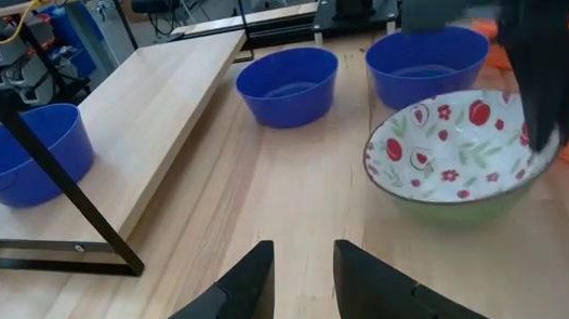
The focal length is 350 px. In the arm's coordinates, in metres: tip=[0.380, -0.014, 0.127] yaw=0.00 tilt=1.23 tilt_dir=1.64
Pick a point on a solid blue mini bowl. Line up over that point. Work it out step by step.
Solid blue mini bowl: pixel (285, 84)
Where the gripper would land: below the image
Offset right in the image ≈ -0.016 m
Offset up in the image ≈ 0.376 m
Image right, in the arm's axes = (cos(yaw), sin(yaw)) = (cos(0.00), sin(0.00)) = (1.000, 0.000)
Image up, in the arm's axes = (-sin(yaw), cos(yaw)) = (0.000, 1.000)
Move = offset right · image right + offset up · image up = -0.016 · (1.000, 0.000) + 0.376 · (0.000, 1.000) = (-0.016, 0.376) m
Goal = tip + move = (0.380, -0.014) + (-0.016, 0.376) = (0.364, 0.362) m
Distance to move = √((-0.016)² + 0.376²) = 0.376 m
Already lined up (within 0.02 m)? 0.376 ≥ 0.02, so no
